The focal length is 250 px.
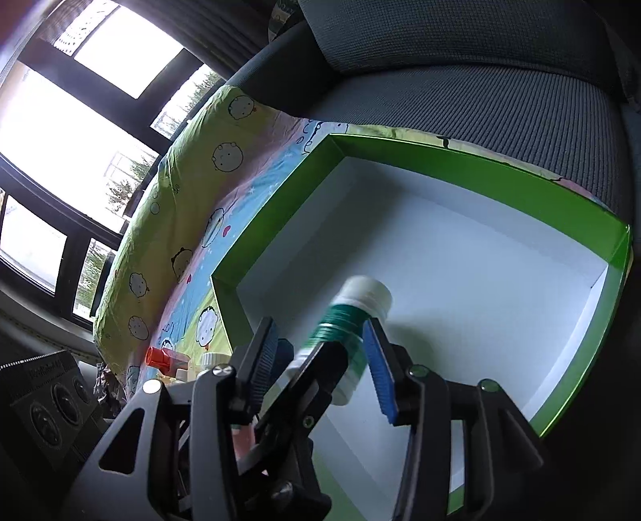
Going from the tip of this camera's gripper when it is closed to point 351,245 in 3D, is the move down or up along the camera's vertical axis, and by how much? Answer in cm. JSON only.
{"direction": "up", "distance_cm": 5.3}

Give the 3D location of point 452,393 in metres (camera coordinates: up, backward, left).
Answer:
(-0.045, -0.067, -0.045)

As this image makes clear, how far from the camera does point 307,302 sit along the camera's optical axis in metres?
0.243

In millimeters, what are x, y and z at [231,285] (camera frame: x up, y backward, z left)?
(-25, -260, 100)

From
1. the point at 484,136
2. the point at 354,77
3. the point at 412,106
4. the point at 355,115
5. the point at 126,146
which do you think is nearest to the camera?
the point at 484,136

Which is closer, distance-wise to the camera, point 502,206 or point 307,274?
point 502,206

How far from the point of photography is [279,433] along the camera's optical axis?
2.68 inches

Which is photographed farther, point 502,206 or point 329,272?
point 329,272

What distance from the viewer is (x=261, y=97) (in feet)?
1.651

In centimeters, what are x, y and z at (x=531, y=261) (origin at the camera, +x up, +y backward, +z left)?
(0.1, -12.4, -14.5)

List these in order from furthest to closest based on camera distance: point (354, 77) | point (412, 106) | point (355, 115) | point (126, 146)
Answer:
point (126, 146)
point (354, 77)
point (355, 115)
point (412, 106)

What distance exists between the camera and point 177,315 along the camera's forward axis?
1.572ft

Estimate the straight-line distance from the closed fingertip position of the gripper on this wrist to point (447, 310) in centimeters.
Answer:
9.1

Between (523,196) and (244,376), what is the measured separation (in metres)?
0.163

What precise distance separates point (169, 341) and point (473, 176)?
59.7cm

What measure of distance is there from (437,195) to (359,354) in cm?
14.5

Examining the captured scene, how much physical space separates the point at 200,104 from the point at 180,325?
1186 millimetres

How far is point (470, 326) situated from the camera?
0.457 ft

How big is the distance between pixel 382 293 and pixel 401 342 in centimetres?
4.9

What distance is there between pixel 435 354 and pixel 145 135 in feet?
4.590

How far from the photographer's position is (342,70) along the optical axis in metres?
0.489

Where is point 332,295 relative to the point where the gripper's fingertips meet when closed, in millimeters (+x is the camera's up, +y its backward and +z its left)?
(6, -99, -8)

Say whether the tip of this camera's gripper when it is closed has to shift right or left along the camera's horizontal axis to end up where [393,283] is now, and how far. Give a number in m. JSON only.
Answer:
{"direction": "right", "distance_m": 0.057}

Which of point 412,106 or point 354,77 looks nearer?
point 412,106

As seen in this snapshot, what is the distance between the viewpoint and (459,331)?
0.143 meters

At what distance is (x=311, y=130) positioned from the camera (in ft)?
1.409

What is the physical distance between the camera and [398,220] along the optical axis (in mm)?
218
